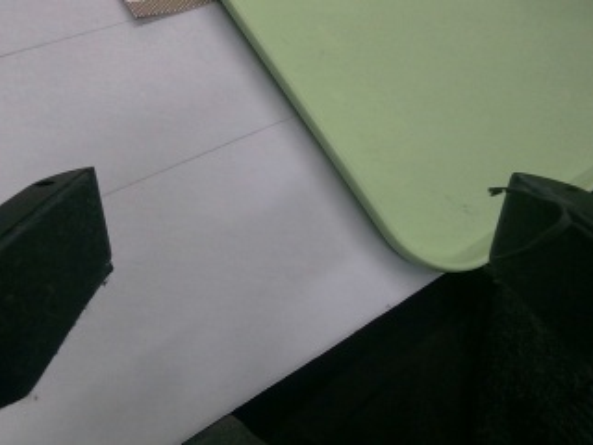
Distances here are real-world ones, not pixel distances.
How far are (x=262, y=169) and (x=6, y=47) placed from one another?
0.14m

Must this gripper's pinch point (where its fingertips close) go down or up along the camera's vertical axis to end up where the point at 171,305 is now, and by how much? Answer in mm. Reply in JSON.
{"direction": "down", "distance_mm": 38}

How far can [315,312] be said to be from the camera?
0.17 m

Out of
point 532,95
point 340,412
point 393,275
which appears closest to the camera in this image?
point 340,412

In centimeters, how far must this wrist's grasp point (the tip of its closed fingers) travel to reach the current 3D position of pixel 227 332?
7.9

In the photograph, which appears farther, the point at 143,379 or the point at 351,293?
the point at 351,293

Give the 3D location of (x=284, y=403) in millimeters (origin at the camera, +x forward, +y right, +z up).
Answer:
(162, -5, -73)

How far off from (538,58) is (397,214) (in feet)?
0.53

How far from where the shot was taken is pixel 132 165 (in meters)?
0.18

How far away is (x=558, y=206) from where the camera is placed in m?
0.07

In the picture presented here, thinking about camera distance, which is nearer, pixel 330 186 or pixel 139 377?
pixel 139 377

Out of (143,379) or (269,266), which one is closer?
(143,379)

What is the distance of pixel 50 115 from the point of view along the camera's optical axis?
18.2cm

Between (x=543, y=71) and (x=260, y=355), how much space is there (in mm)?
248

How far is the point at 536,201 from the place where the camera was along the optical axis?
3.12 inches

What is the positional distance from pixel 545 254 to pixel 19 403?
16.7 cm

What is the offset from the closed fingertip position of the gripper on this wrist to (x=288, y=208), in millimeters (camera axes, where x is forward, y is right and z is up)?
(83, -2, 2)

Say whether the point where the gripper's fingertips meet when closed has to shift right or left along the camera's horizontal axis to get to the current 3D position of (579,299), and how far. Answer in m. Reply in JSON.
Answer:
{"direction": "right", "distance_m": 0.049}

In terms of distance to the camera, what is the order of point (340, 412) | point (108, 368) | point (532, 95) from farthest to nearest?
1. point (532, 95)
2. point (340, 412)
3. point (108, 368)

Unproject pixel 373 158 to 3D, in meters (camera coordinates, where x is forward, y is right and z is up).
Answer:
(0.209, 0.039, 0.033)

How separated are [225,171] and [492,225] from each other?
0.450 ft

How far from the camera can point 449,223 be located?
0.20 m

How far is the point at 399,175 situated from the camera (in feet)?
0.68

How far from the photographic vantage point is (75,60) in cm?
19.6

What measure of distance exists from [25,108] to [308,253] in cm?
14.9

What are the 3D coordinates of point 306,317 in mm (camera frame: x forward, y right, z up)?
(173, 4, -41)

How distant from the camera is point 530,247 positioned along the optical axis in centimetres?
8.0
